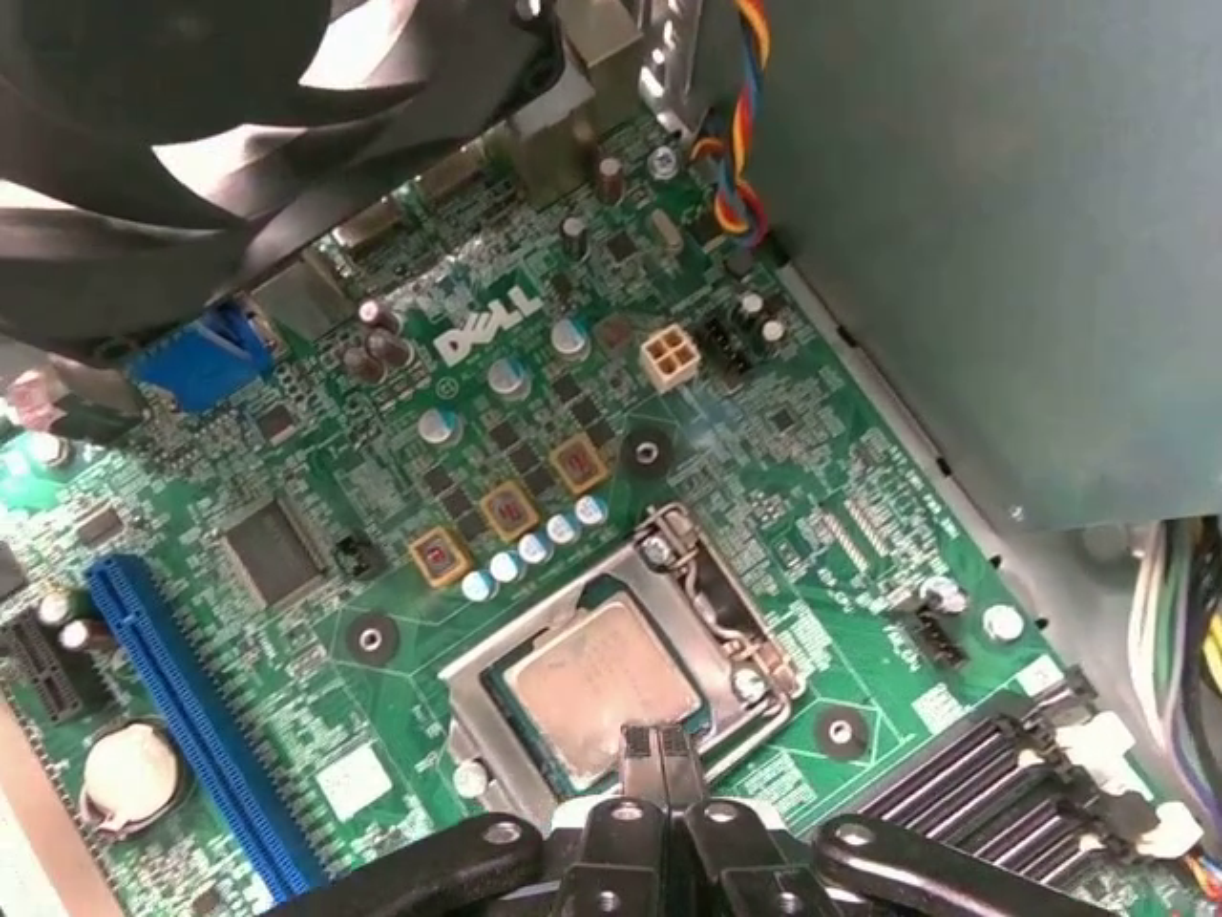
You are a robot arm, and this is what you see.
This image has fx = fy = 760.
gripper opening for the round silver battery: 2.4 centimetres
true distance the cpu at (x=608, y=684) to the round silver battery at (x=132, y=770): 10.4 centimetres
the green board observed depth: 17.1 centimetres
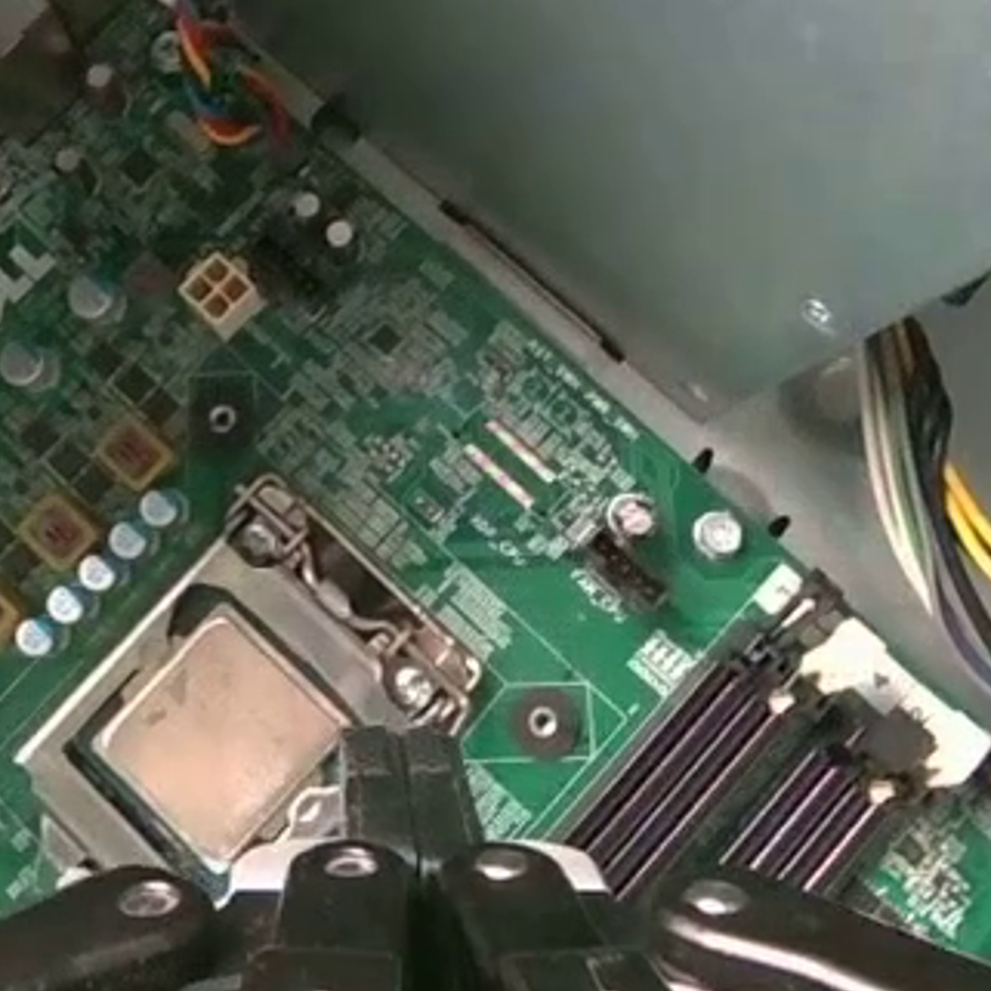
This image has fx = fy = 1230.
gripper opening for the cpu: 3.2 centimetres
true distance the green printed motherboard at (x=125, y=467) to the cpu at (x=217, y=730): 4.6 centimetres
the cpu observed depth: 20.1 centimetres
